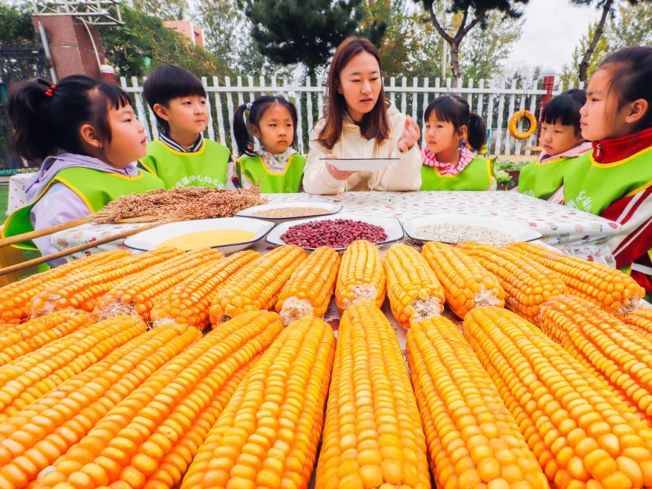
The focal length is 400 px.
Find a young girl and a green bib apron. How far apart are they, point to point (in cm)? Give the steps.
Young girl: pixel (640, 160), depth ≈ 96.8 cm
Green bib apron: pixel (84, 190), depth ≈ 94.4 cm
Gap across the image ≈ 131.6 cm
Depth gap = 96.8 − 94.4 = 2.4 cm
Distance = √(gap across the image² + depth gap²) = √(131.6² + 2.4²) = 131.6 cm
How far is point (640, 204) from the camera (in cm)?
94.4
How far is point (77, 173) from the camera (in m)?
0.95
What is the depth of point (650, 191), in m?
0.93
